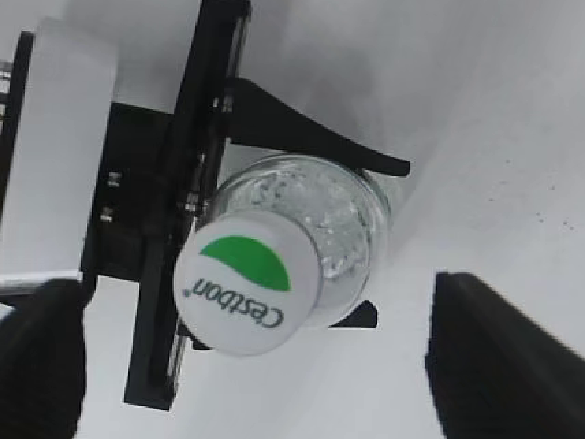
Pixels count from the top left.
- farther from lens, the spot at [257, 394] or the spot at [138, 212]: The spot at [257, 394]
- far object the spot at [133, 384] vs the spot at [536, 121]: The spot at [536, 121]
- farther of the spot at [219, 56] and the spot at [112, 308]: The spot at [112, 308]
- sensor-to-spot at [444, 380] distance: 11 cm
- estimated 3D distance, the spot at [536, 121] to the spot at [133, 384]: 20 cm
